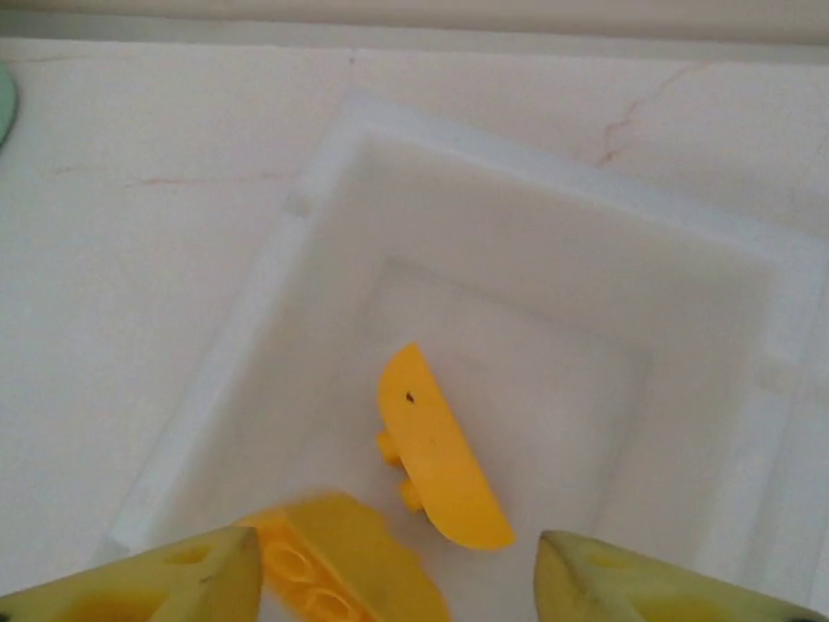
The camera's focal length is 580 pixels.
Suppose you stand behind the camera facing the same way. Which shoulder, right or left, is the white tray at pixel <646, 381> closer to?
right

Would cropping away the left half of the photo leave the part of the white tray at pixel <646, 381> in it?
yes

